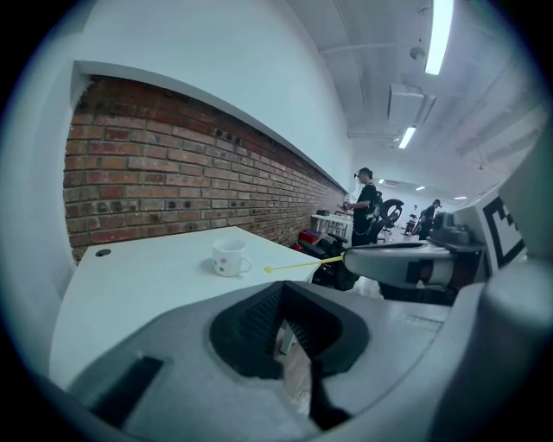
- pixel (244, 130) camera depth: 74.9 cm
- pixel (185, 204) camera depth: 57.9 cm
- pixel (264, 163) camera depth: 97.6 cm
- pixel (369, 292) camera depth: 148.4 cm
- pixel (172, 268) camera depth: 32.4 cm
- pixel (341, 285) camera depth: 90.4 cm
